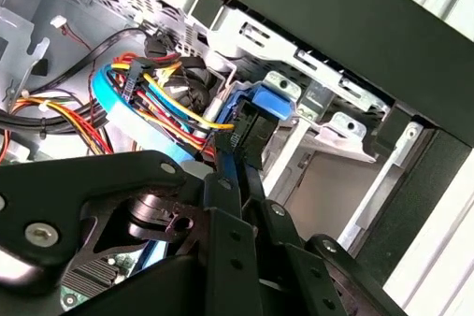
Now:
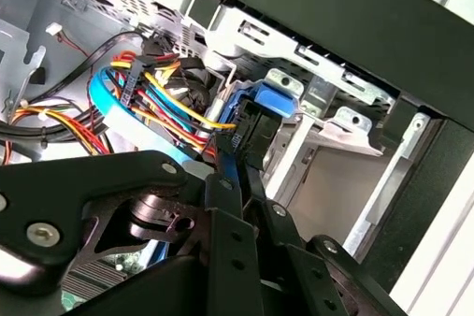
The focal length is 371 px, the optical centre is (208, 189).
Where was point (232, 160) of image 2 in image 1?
[231, 159]
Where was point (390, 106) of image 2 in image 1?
[385, 113]
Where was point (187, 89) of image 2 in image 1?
[187, 87]
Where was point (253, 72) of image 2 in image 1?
[253, 74]
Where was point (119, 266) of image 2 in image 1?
[111, 261]
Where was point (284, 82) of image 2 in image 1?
[282, 85]
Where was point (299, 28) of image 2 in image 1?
[300, 33]
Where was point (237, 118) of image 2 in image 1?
[235, 118]
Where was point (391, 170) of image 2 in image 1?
[382, 177]
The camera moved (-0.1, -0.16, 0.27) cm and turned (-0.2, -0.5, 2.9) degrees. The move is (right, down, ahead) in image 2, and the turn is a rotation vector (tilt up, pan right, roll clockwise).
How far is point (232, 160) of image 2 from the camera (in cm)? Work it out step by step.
Same point in image 1: (231, 159)
Lens distortion: small
With the camera's turn undone = (231, 159) rotated by (0.2, 0.5, -2.9) degrees = (233, 156)
Shift in y = 156 - 160 = -4 px, too small to triangulate
Depth by eye ≈ 14.4 cm
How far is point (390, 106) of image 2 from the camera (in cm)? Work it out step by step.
Same point in image 1: (385, 113)
Lens distortion: small
With the camera's turn undone = (385, 113) rotated by (0.2, 0.5, -2.9) degrees = (385, 102)
Shift in x = 385 - 390 = -5 px, too small to triangulate
Depth by eye ≈ 15.9 cm
